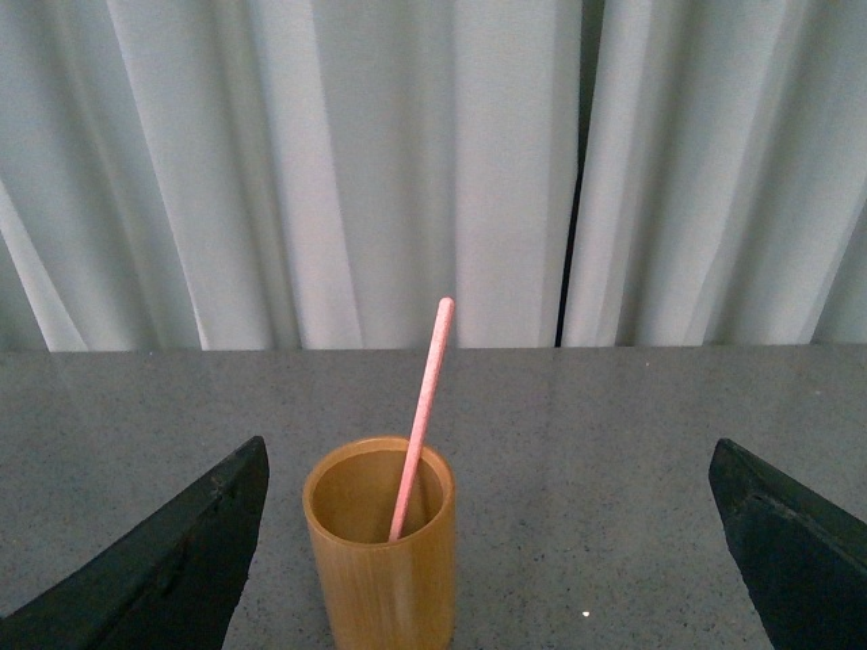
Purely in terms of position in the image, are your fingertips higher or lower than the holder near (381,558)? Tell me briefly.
In the image, the fingertips appear higher than the holder near (381,558).

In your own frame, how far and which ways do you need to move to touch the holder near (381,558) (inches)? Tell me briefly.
Shift 1.3 in left, 6.3 in down and 3.9 in forward.

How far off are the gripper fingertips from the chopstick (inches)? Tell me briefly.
roughly 8.4 in

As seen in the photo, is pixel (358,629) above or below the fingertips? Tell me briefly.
In the photo, pixel (358,629) is below the fingertips.

